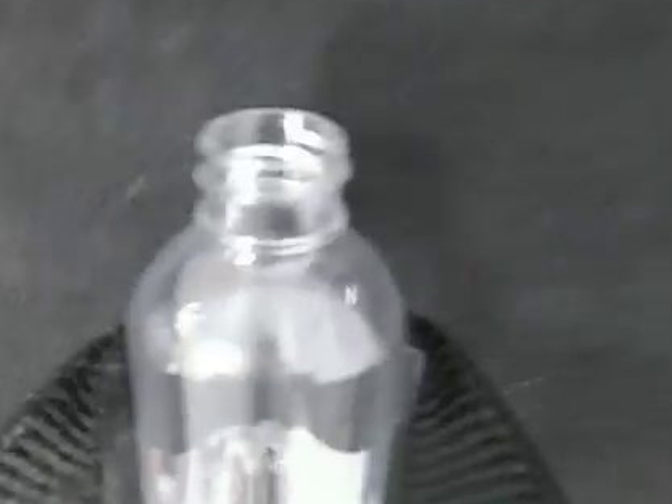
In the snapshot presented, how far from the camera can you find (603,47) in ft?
0.384

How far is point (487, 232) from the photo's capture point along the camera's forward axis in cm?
13.3

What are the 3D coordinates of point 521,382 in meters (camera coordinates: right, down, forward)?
(0.037, 0.026, 0.150)

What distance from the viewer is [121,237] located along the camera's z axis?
134 mm

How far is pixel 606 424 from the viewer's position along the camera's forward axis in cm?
15.5

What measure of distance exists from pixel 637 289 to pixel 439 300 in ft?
0.116

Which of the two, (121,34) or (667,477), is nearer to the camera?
(121,34)

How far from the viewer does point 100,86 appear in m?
0.120

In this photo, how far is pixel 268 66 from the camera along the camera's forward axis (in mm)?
118

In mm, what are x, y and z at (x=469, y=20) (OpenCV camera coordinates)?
(20, -35, 115)

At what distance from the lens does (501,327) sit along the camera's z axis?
0.470 feet

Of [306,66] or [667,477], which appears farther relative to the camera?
[667,477]

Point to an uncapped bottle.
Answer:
[260, 413]

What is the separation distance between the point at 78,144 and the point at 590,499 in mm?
130

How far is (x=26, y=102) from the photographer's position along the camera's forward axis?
12.1cm

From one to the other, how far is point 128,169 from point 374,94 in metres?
0.045
